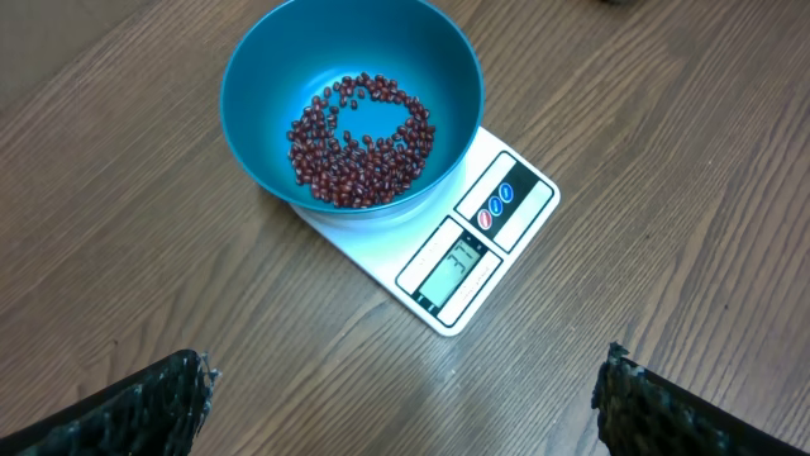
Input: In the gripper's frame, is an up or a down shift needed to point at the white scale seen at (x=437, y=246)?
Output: down
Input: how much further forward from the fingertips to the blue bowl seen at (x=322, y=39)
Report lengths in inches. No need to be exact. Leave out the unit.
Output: 11
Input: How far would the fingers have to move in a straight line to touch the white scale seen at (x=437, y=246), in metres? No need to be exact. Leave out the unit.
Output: 0.22
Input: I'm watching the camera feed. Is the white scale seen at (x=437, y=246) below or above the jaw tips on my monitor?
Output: above
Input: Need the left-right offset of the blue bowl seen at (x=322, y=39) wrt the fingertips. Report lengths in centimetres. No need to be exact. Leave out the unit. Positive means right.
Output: -6
